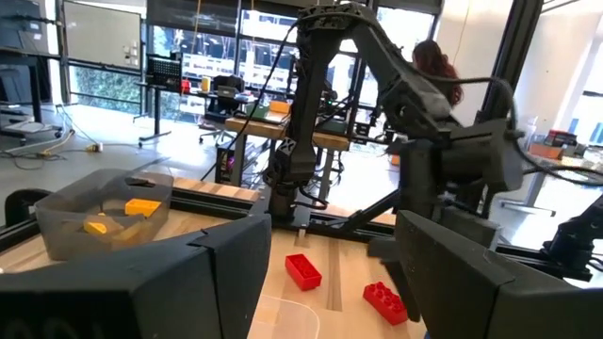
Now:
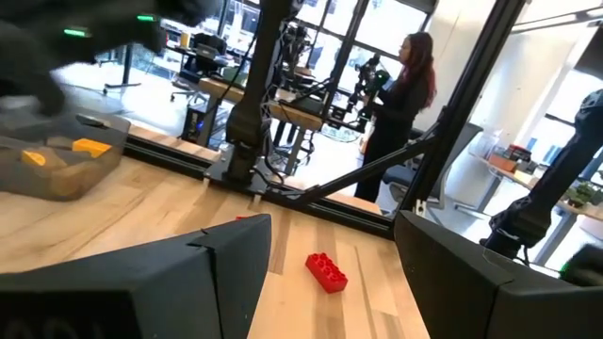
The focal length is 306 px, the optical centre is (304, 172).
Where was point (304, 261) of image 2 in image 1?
[362, 293]
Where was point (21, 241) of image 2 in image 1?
hidden
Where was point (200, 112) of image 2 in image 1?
[229, 150]
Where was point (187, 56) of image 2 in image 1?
[209, 98]
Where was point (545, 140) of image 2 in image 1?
[588, 119]
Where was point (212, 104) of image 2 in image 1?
[240, 141]
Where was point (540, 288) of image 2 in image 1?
on the gripper
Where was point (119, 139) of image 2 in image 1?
[165, 195]
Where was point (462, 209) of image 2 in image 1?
[509, 206]
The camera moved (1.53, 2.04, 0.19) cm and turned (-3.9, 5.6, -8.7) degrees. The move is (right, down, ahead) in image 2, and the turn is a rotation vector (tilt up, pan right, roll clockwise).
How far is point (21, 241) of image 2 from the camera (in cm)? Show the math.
Same point in image 1: hidden, so can't triangulate
Depth: about 34.3 cm
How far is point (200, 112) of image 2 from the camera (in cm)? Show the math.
Same point in image 1: (229, 150)
Lens distortion: small
With the camera's turn undone = (229, 150) rotated by (3.9, -5.6, 8.7) degrees = (202, 114)
Disparity in x = 202 - 200 = 2 px, too small to triangulate
Depth: about 248.4 cm
